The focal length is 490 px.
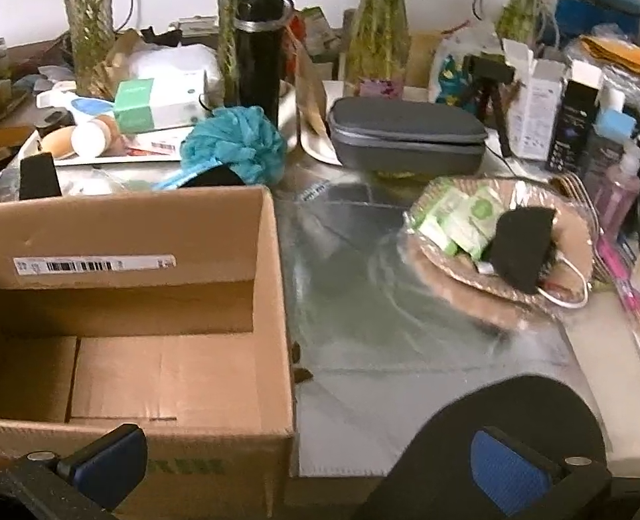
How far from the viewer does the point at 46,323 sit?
0.38m

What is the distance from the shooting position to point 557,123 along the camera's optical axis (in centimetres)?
66.0

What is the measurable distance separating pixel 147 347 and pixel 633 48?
3.042 ft

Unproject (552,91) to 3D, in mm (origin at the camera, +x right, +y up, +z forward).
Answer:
(338, 253, 648)

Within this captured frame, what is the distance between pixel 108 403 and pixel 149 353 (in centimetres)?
5.6

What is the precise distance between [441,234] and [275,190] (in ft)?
0.71

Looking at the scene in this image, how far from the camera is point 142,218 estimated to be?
310 millimetres

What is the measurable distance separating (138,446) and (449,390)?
359mm

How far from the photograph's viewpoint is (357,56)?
2.487 ft

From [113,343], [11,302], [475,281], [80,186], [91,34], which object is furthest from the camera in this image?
[91,34]

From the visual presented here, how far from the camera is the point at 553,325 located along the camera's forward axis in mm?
491

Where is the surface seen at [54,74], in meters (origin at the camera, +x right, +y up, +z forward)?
(-0.569, 0.417, 0.921)

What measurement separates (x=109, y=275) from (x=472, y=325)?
1.137ft

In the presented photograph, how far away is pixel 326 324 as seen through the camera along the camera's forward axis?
0.47 meters

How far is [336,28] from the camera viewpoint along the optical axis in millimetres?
1068

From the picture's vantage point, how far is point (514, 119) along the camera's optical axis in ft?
2.31

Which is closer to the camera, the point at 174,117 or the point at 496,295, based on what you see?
the point at 496,295

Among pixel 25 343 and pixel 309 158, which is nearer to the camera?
pixel 25 343

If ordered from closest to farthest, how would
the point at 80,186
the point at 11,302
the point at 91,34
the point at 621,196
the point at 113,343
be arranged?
1. the point at 11,302
2. the point at 113,343
3. the point at 621,196
4. the point at 80,186
5. the point at 91,34

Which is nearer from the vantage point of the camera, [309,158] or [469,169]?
[469,169]

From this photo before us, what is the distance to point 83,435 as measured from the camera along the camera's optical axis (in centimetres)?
19.5

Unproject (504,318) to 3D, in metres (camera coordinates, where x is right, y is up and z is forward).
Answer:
(0.193, -0.058, 0.494)

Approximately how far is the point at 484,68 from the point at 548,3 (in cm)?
53.4
